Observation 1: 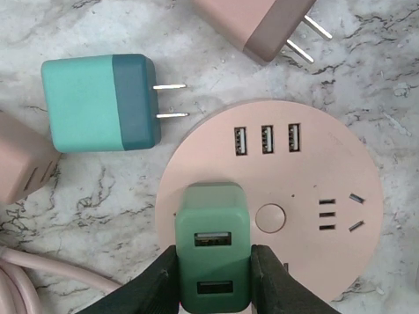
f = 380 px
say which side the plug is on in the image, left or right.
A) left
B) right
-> A
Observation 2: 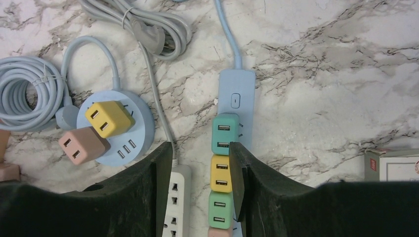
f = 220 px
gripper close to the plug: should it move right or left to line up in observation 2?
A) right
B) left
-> B
